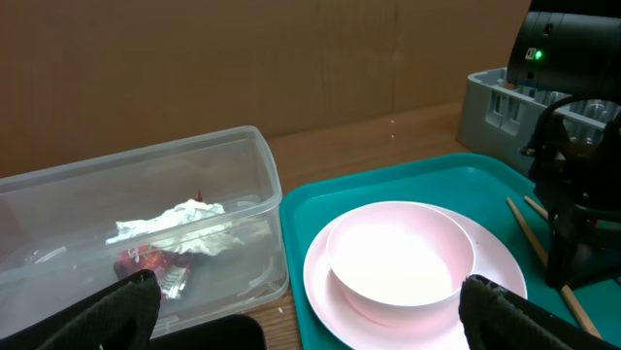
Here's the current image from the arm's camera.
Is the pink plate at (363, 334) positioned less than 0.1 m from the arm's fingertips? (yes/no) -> No
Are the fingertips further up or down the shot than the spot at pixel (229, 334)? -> Up
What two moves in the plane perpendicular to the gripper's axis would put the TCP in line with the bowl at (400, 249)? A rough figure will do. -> Right 3 in, down 5 in
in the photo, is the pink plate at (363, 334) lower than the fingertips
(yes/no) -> Yes
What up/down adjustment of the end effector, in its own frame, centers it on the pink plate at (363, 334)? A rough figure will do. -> Down 6 in
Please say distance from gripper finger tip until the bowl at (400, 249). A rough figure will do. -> approx 9 in
